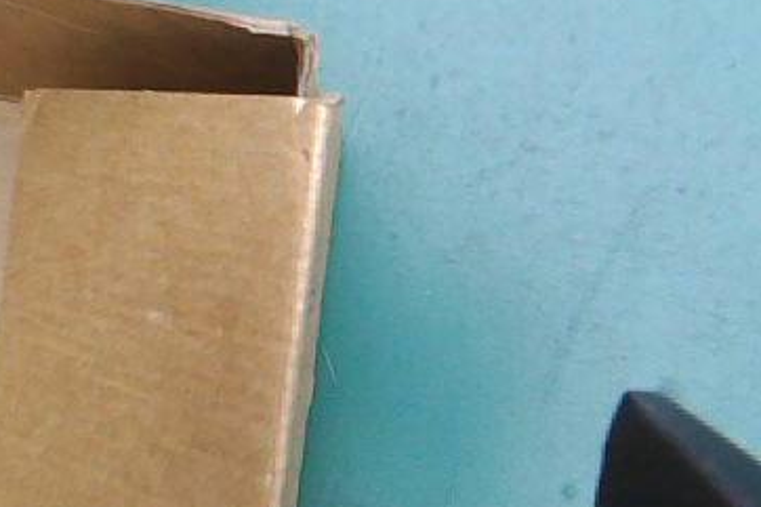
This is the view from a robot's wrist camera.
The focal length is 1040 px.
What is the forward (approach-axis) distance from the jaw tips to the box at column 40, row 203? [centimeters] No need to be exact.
12 cm.
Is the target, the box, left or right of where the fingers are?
Left.
